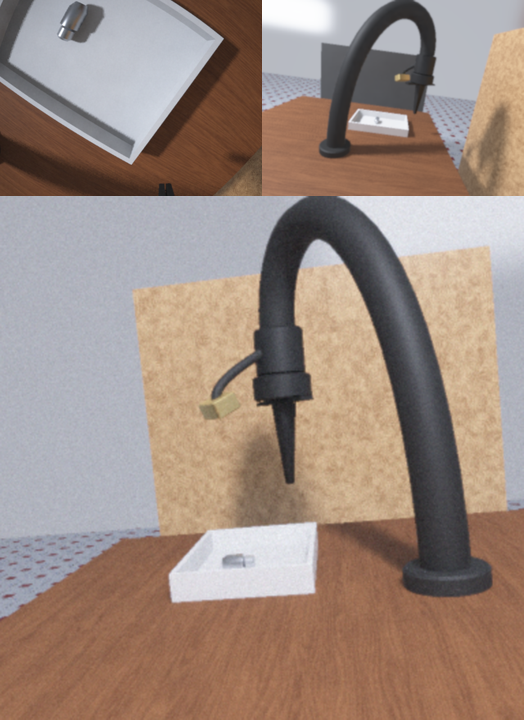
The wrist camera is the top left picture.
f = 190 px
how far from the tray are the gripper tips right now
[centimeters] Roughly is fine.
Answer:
14
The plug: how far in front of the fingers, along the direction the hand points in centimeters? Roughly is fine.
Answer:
7
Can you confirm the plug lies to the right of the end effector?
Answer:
No
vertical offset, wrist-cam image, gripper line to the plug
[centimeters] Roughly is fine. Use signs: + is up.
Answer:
13
